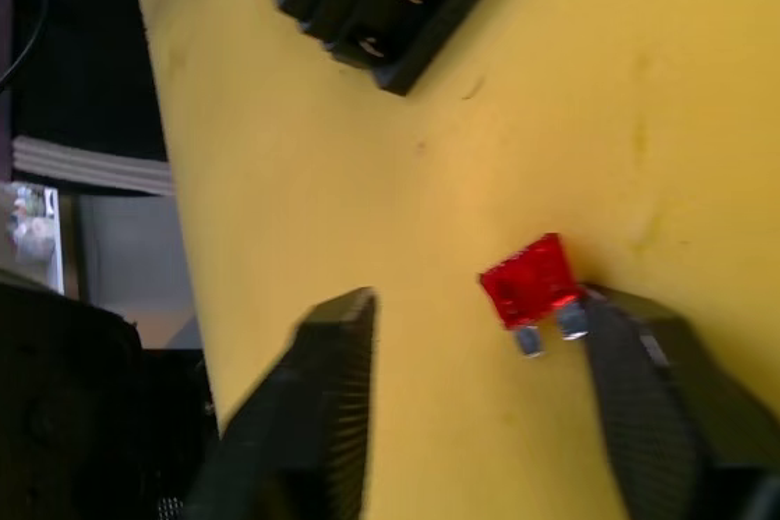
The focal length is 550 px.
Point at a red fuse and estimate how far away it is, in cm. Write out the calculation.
Pixel: (532, 286)
Opposite edges: (499, 317), (574, 280)
Size in the image = √((574 - 499)² + (317 - 280)²) = 84 px
Real size ≈ 1.5 cm
Depth = focal length · real size / size in the image = 550 · 1.5 / 84 = 9.8 cm
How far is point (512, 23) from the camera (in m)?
0.113
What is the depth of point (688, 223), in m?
0.086
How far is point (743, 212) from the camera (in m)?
0.080
